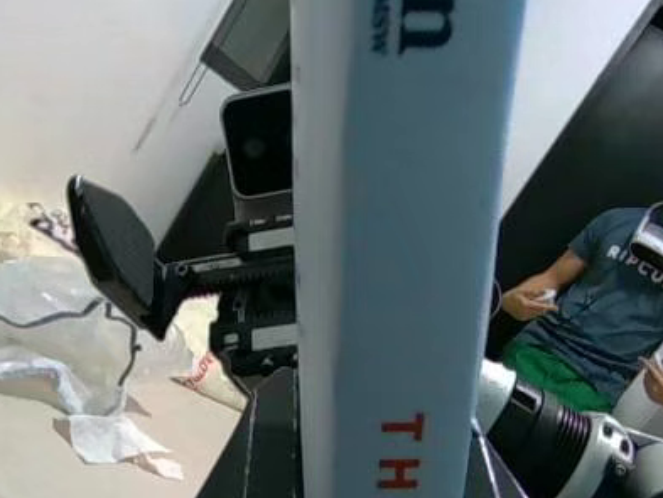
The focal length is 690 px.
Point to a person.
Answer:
[608,303]

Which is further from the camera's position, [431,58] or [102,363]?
[102,363]

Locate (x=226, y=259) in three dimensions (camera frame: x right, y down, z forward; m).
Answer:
(-0.041, 0.004, 0.263)

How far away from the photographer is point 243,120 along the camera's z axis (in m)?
0.280

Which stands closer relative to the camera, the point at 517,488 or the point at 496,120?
the point at 496,120

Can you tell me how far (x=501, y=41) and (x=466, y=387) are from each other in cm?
2.9

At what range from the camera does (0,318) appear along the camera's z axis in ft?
2.579

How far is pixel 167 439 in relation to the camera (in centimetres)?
92.8

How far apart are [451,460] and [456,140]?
0.090 feet

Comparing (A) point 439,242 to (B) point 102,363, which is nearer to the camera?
(A) point 439,242

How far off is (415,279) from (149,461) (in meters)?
0.886

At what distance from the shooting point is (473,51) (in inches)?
2.15

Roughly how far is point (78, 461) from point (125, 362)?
0.153m

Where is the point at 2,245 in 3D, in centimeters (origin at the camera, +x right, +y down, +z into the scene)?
(-59.6, -0.6, 120.5)

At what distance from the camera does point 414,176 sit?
57 millimetres

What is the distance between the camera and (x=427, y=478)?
0.059m

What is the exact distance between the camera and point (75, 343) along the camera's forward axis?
87.4 cm

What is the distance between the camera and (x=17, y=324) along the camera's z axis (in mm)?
802
